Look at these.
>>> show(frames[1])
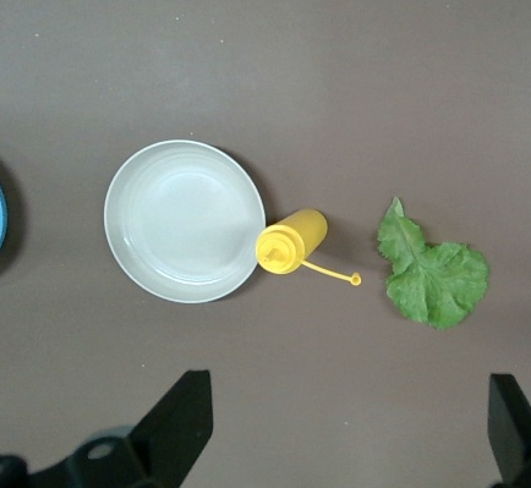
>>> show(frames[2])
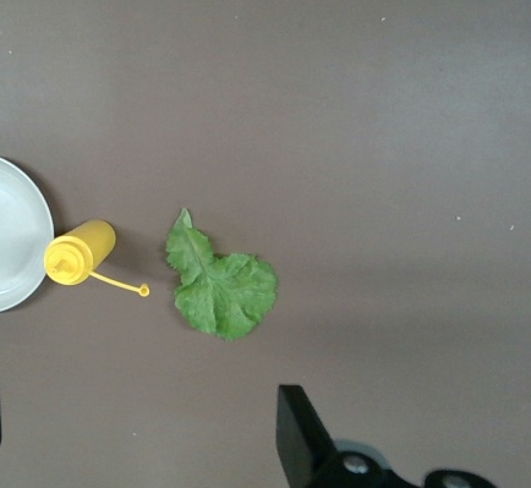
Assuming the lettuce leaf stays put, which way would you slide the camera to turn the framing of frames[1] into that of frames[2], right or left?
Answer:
right
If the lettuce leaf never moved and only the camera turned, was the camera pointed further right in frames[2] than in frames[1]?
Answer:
yes
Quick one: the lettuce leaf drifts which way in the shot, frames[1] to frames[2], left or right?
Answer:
left
